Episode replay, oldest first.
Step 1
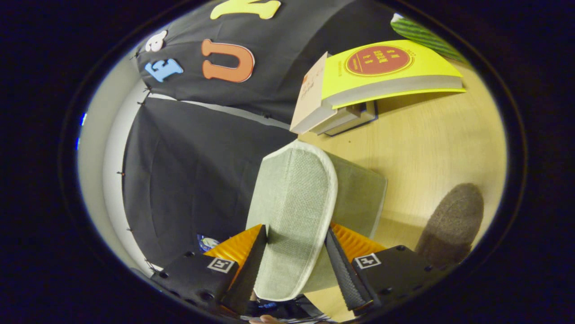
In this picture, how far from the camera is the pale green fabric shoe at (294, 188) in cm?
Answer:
12.5
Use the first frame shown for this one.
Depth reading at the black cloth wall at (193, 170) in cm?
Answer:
97.6
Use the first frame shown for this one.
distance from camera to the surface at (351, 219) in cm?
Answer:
15.6
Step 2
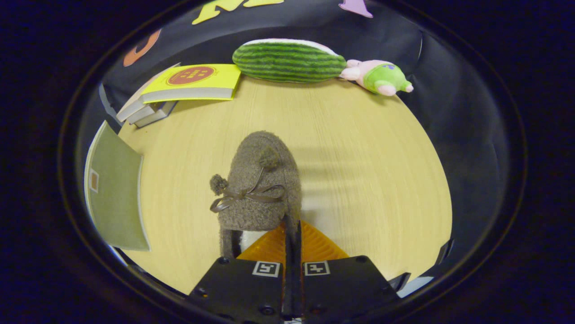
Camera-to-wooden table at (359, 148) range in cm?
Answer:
23.7
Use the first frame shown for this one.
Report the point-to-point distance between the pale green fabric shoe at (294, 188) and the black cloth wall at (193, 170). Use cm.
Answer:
116.9
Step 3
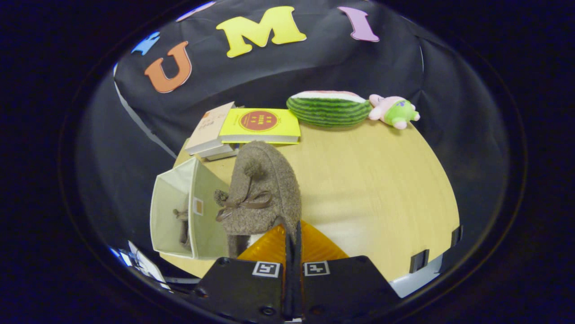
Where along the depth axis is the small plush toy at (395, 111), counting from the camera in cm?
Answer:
34.4
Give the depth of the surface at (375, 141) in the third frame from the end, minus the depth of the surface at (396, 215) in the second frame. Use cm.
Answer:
8.0
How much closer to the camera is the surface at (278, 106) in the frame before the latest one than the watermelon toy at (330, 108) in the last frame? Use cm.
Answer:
12.3
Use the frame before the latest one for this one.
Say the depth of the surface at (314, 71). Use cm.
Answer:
26.0
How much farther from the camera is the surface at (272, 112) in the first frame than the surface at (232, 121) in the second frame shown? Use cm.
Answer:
66.6
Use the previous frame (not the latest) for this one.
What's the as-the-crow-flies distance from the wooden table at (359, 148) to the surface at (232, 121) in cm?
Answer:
25.0
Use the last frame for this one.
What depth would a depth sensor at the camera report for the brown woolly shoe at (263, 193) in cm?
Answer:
14.2
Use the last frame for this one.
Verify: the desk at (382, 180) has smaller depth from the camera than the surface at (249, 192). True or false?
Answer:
false
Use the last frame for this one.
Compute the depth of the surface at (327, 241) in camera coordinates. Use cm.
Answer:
9.9
